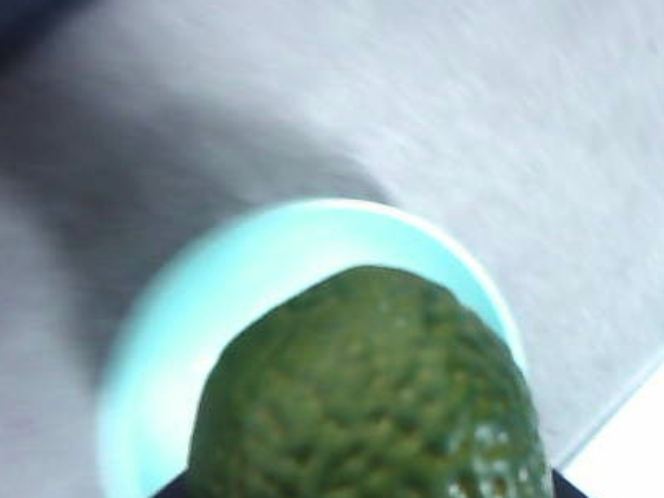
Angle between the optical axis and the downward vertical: 17°
